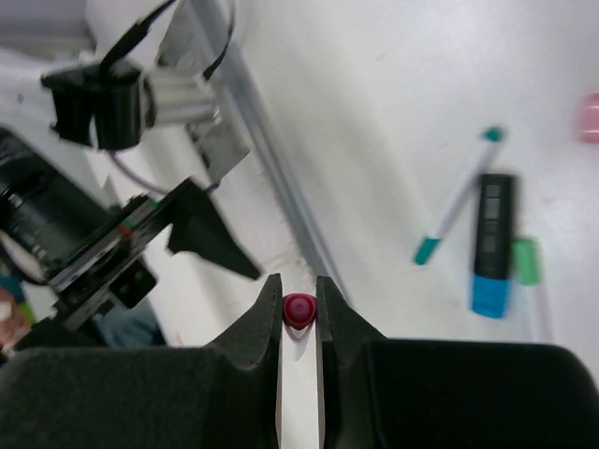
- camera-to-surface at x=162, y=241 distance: 70.0 cm
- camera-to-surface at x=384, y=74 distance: 28.5 cm
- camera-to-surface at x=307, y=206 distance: 39.5 cm
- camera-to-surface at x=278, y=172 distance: 41.1 cm
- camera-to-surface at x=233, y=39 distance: 39.6 cm
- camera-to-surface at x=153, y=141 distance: 59.4 cm
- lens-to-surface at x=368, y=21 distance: 28.1 cm
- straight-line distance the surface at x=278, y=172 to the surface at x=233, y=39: 15.1 cm
